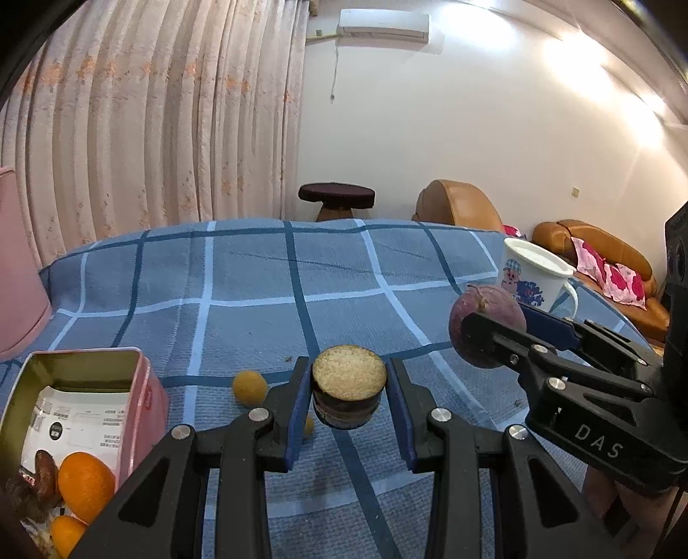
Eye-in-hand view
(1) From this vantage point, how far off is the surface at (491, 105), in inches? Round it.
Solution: Somewhere near 66 in.
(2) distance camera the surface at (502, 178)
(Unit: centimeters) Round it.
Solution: That's 202 cm.
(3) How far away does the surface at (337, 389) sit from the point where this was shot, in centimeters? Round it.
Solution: Its depth is about 10 cm.
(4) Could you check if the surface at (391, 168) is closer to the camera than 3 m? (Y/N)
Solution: Y.
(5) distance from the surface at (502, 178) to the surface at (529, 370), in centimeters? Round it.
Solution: approx 266 cm
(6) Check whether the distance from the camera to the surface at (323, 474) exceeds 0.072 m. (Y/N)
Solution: Y.
